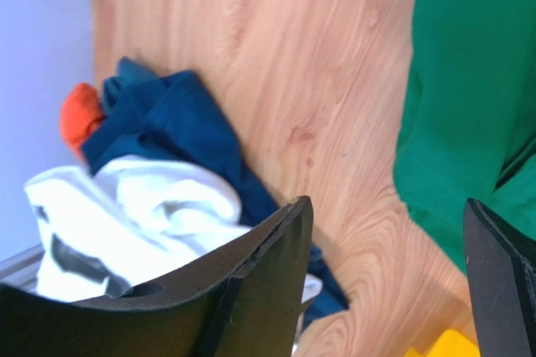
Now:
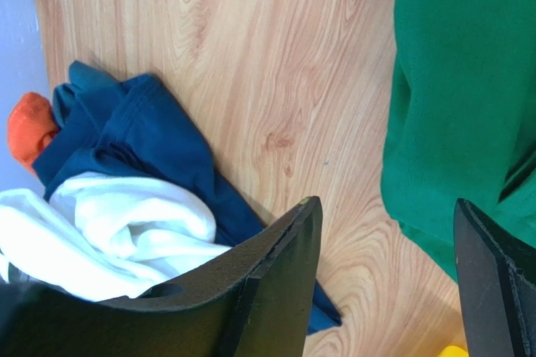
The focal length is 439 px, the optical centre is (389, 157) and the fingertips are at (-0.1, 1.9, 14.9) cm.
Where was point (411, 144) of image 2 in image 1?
[420, 134]
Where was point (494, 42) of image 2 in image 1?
[495, 47]
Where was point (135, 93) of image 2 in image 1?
[176, 87]
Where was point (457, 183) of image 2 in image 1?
[459, 167]
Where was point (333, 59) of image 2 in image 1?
[356, 61]
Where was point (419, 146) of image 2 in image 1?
[427, 135]
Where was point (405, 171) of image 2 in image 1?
[416, 157]
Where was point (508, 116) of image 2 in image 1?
[505, 111]
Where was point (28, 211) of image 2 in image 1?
[77, 186]
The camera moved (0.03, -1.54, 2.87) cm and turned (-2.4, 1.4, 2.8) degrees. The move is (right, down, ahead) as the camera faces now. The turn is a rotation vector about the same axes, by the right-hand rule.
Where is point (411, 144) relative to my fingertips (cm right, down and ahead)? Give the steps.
Match in image 1: (420, 134)
Lens distortion: small
Corrected for the turn = (420, 134) rotated by (2.4, -1.4, -2.8) degrees = (408, 114)
Parallax in y = 114 - 144 = -30 px
Pixels from centre = 114 - 157 = -43 px
Depth = (focal length · move down - pixels from centre · move ahead) / parallax = (439 · (-1.54) - (-43) · 2.87) / (-30) = (-676.06 - (-123.41)) / (-30) = -552.65 / (-30) = 18.4 cm
Right of the camera = (x - centre x) · depth / focal length = (411 - 389) · 18.4 / 439 = 0.9 cm
Down from the camera = (y - centre y) · depth / focal length = (144 - 157) · 18.4 / 439 = -0.5 cm
Offset = (right, down, depth) - fingertips = (0.9, -0.5, 18.4) - (-0.1, 1.9, 14.9) = (1.0, -2.4, 3.5) cm
Between the fingers? no
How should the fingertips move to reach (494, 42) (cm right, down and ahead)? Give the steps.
Match in image 1: (495, 47)
Lens distortion: small
Corrected for the turn = (495, 47) rotated by (2.4, -1.4, -2.8) degrees = (479, 23)
Parallax in y = 23 - 42 = -19 px
Pixels from centre = 23 - 157 = -134 px
Depth = (focal length · move down - pixels from centre · move ahead) / parallax = (439 · (-1.54) - (-134) · 2.87) / (-19) = (-676.06 - (-384.58)) / (-19) = -291.48 / (-19) = 15.3 cm
Right of the camera = (x - centre x) · depth / focal length = (494 - 389) · 15.3 / 439 = 3.7 cm
Down from the camera = (y - centre y) · depth / focal length = (42 - 157) · 15.3 / 439 = -4.0 cm
Offset = (right, down, depth) - fingertips = (3.7, -4.0, 15.3) - (-0.1, 1.9, 14.9) = (3.8, -5.9, 0.4) cm
Between the fingers? no
